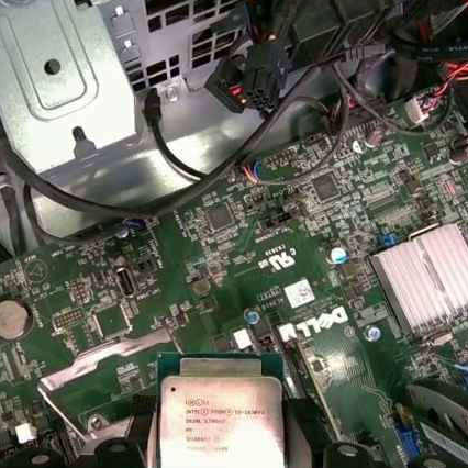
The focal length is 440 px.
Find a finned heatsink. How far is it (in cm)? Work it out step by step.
Pixel: (431, 277)
Endpoints: (413, 239), (450, 318)
Span in the image = sqrt((450 - 413)**2 + (318 - 239)**2) = 87 px
True span ~ 4.2 cm
Depth = focal length * true span / span in the image = 440 * 4.2 / 87 = 21.2 cm
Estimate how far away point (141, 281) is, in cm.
22.9
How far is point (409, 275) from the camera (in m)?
0.216
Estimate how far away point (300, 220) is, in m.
0.229
